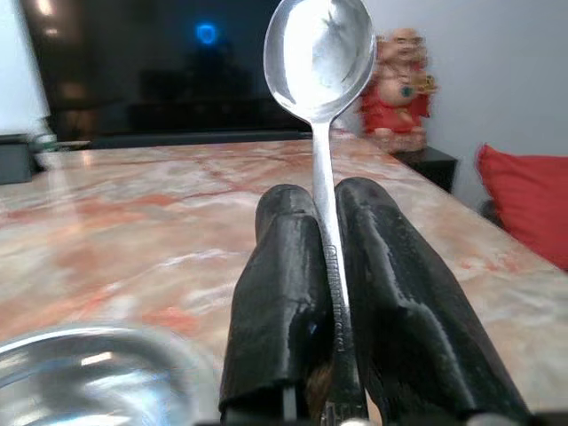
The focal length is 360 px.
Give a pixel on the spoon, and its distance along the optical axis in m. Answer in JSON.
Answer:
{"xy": [321, 54], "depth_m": 0.121}

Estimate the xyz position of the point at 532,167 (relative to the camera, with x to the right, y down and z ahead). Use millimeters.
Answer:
(599, -102, 846)

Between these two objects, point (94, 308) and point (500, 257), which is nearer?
point (94, 308)

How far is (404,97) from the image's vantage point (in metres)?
1.275

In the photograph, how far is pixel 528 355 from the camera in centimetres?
22.8

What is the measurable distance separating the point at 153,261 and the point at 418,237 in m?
0.313

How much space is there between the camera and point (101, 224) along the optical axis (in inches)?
16.82

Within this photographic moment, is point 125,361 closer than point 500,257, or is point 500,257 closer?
point 125,361

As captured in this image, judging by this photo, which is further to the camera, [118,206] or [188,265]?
[118,206]

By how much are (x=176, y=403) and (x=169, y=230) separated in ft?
0.883

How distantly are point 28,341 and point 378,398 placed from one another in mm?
181

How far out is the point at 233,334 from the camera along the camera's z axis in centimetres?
6.6

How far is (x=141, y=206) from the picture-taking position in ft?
1.557

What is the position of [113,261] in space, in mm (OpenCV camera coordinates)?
(-163, 49, 345)

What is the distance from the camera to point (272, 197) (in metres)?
0.090

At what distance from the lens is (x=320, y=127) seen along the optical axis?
4.66 inches

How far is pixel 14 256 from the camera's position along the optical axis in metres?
0.361

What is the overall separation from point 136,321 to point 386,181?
16.12 inches
